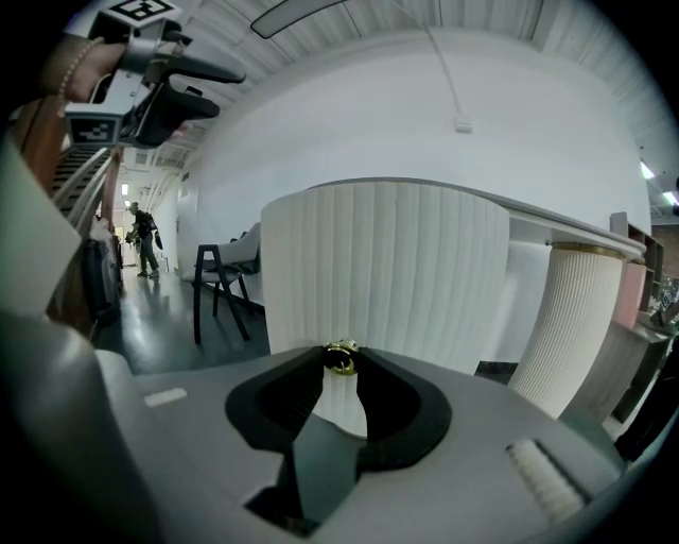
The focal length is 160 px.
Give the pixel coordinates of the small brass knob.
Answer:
(342, 355)

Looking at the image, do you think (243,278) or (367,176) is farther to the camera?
(243,278)

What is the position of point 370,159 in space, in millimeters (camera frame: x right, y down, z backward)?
(144, -581, -740)

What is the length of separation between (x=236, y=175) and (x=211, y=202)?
0.542 m

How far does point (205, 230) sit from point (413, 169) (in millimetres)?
2156

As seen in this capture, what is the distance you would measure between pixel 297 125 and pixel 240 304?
1583 mm

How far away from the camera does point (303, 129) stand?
869 mm

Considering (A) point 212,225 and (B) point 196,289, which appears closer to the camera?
(B) point 196,289

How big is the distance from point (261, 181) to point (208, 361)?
1263mm

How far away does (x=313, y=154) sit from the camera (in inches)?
34.05

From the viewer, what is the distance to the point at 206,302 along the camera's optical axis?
1.330m

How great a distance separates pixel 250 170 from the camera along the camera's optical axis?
3.616 ft

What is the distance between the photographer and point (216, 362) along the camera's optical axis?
66.7 cm

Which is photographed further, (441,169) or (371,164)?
(371,164)

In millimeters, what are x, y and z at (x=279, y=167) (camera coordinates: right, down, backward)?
(-454, -731, -979)

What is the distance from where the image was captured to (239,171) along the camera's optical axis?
1169mm

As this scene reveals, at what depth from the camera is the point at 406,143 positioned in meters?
0.654

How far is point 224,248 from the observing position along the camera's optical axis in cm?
75.5
